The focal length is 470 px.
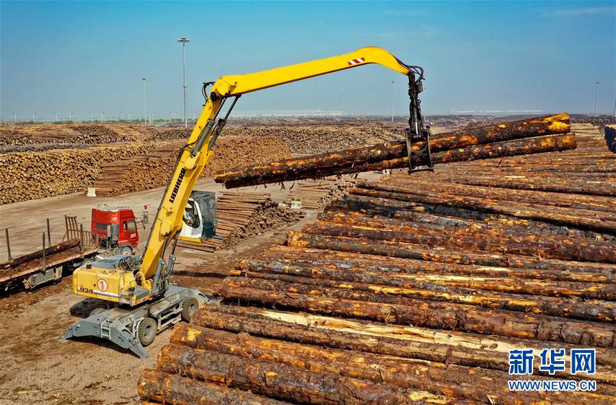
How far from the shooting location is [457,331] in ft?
18.0

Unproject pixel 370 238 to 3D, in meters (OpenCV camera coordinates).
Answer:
(1.08, 0.62, 8.05)

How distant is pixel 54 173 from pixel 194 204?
24611 millimetres

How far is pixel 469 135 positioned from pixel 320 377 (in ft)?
17.6

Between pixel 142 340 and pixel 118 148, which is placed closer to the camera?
pixel 142 340

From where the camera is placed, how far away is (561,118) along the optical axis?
7852 millimetres

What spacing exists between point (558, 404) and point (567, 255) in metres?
3.13

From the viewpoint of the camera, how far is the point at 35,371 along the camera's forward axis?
1001cm

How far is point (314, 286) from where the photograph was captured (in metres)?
6.57

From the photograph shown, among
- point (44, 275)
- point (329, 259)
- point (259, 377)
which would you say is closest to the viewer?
point (259, 377)

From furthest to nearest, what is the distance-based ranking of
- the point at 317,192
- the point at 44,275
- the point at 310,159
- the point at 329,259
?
the point at 317,192 > the point at 44,275 > the point at 310,159 > the point at 329,259

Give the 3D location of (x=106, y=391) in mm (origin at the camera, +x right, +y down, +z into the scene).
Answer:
(-3993, 3748, 9242)

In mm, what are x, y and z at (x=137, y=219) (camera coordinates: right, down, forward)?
(-8518, 855, 23281)

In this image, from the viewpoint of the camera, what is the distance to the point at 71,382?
31.4 ft

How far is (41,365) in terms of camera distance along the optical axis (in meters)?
10.3

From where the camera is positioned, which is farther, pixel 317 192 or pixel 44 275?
pixel 317 192

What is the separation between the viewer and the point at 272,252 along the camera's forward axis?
761 centimetres

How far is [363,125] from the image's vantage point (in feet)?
242

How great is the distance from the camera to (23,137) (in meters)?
45.4

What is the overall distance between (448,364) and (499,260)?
7.60 feet

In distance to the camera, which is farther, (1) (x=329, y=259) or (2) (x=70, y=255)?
(2) (x=70, y=255)

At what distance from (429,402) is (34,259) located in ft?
47.8

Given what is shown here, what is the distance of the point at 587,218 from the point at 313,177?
5025 mm
